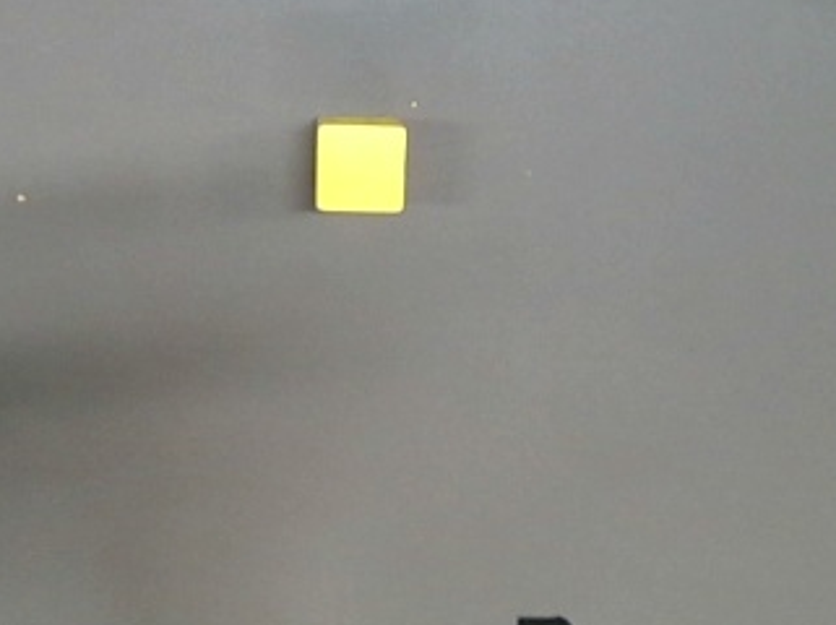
Any idea how wide the block seen at (358, 165) is? 5.0 cm
What is the distance between the camera and the block seen at (358, 165)? 57.2 cm
